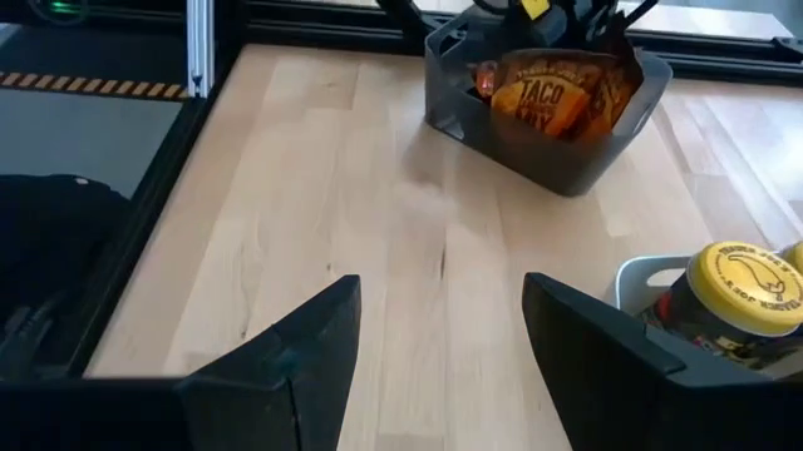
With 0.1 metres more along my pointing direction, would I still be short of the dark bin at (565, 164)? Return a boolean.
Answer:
true
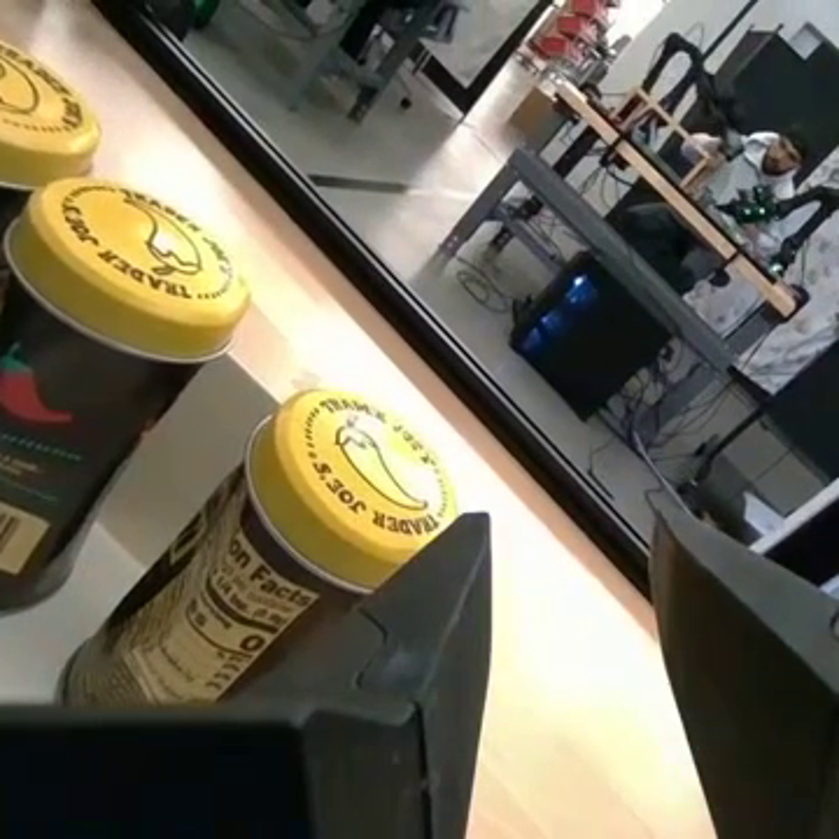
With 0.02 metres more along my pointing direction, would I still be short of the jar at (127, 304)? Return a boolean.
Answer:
true
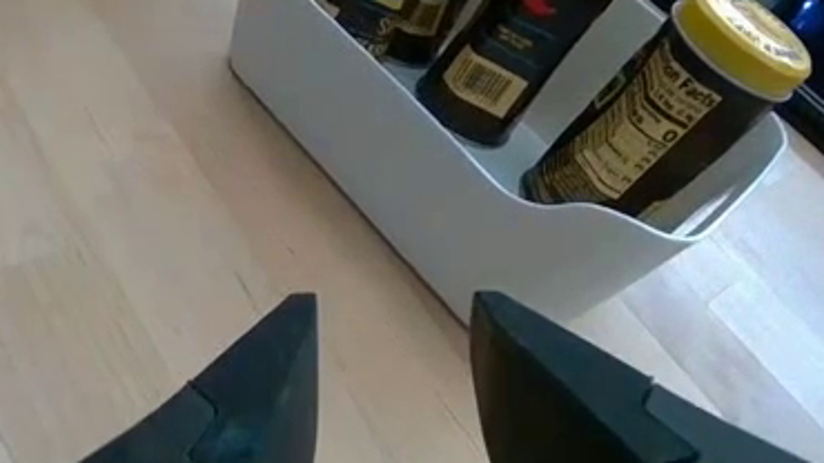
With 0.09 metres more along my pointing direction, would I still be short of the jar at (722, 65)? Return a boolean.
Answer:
true
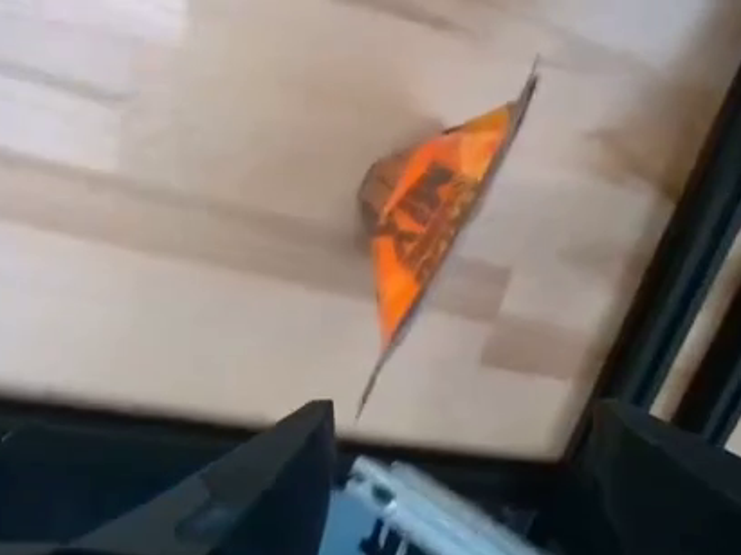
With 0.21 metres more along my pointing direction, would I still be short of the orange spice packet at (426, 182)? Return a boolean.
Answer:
false
